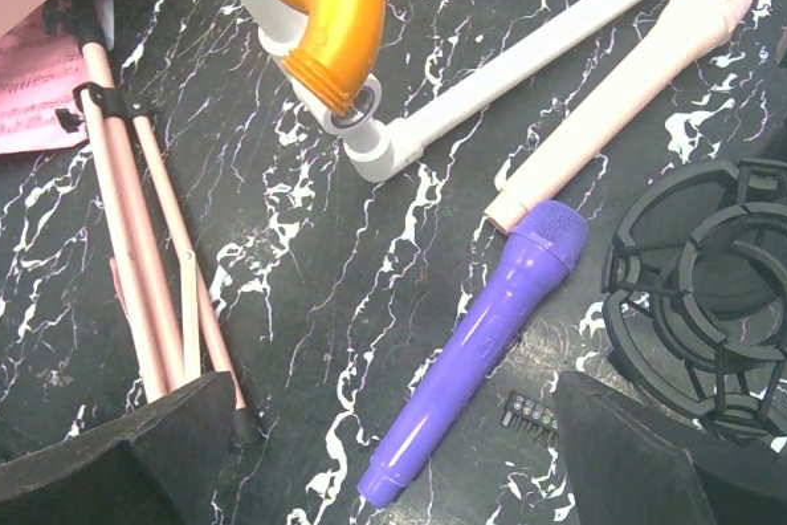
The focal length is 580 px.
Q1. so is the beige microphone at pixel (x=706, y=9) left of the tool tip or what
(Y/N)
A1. N.

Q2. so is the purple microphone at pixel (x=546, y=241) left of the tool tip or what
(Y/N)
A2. N.

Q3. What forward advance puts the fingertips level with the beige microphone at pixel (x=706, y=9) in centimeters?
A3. About 31 centimeters.

